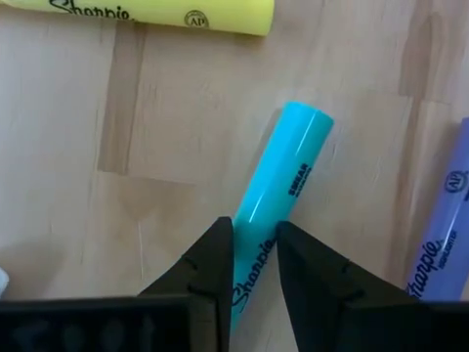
Suppose the image were accidentally flipped top-to-bottom. On which side of centre would the purple marker seen at (x=457, y=215) then be, left or right?
Right

If a card slides sideways across the lens and the purple marker seen at (x=457, y=215) is still visible after the light-blue marker seen at (x=294, y=155) is hidden, which side did the card come from, left or right?
Left

